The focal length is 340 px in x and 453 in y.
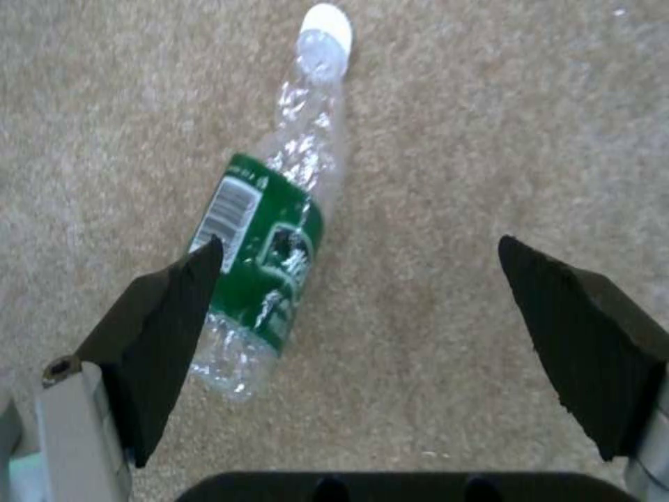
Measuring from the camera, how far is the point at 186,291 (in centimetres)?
9.7

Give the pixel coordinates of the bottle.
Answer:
(272, 259)

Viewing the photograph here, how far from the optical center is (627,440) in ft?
0.241

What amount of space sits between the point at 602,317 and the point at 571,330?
0.011 metres

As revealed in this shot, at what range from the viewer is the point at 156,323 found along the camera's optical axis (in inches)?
3.19

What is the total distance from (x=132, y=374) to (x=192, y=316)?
0.030m

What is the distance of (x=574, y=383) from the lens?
0.289 ft

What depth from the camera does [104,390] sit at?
0.067 metres

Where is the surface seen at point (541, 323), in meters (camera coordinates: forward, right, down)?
(0.101, 0.062, 0.016)

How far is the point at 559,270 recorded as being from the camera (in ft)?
0.309

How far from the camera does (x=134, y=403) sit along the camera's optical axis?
0.234 ft

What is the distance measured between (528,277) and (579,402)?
3.1cm

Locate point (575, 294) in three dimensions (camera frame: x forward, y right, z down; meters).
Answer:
(0.087, 0.062, 0.008)

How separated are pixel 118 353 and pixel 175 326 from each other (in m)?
0.021

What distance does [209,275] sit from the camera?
0.115 metres
